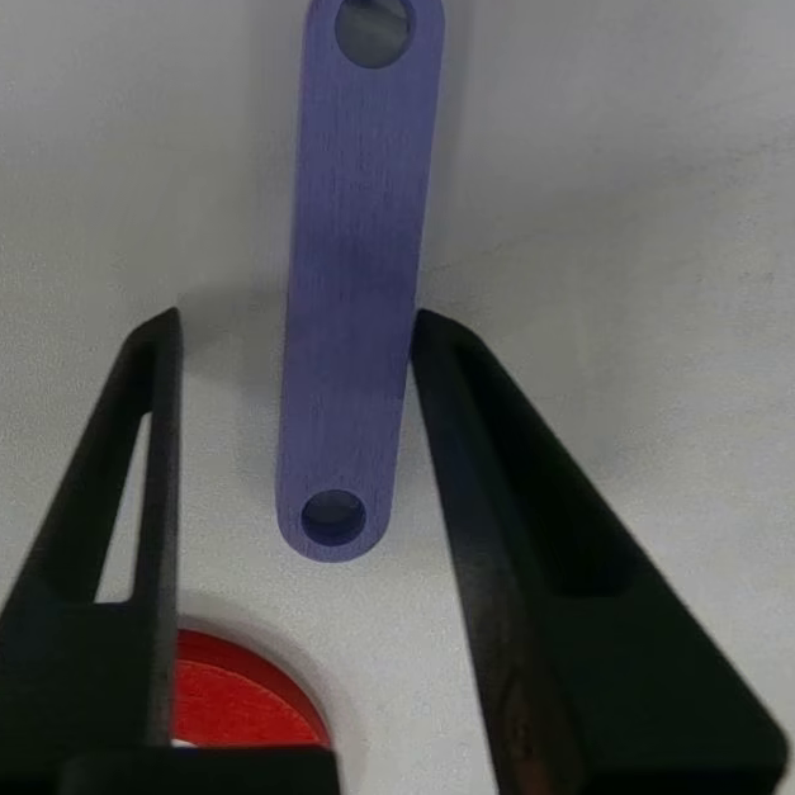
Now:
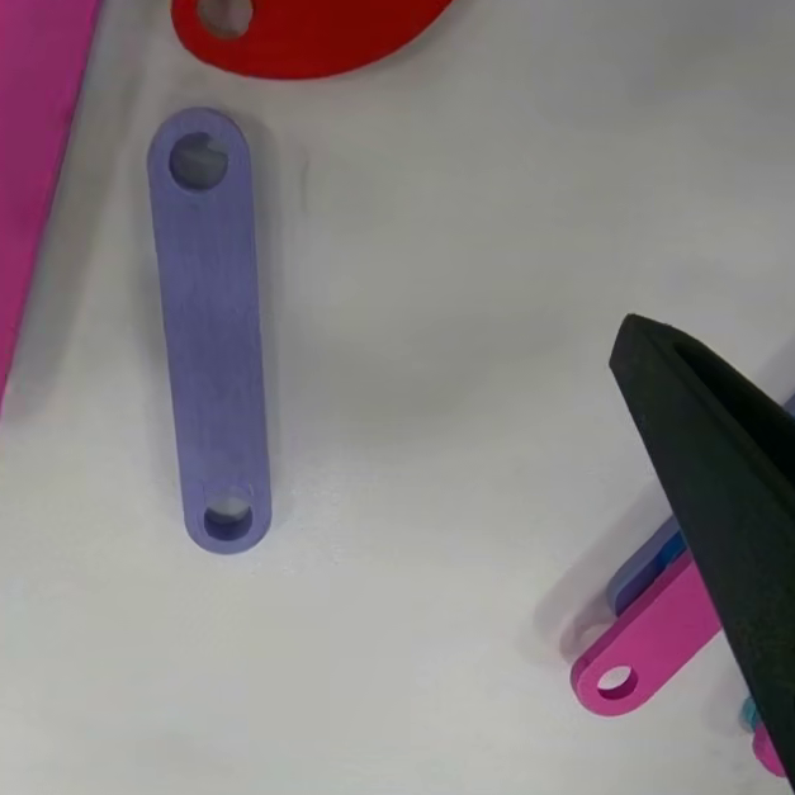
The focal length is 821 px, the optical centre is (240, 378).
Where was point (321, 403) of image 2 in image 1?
out of view
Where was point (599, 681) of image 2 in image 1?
out of view
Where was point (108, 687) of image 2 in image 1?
out of view
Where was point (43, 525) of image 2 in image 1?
out of view
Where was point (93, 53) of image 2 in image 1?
out of view
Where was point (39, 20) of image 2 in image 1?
out of view
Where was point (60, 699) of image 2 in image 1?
out of view
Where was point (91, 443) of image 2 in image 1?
out of view
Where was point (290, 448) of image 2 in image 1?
out of view
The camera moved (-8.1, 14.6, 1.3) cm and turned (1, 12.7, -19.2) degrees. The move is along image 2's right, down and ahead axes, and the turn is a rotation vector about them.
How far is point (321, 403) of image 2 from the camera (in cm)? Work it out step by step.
In image 1: out of view, so can't triangulate
Depth ~ 16.6 cm
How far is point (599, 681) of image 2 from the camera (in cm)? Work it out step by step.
In image 1: out of view, so can't triangulate
Depth ~ 18.3 cm
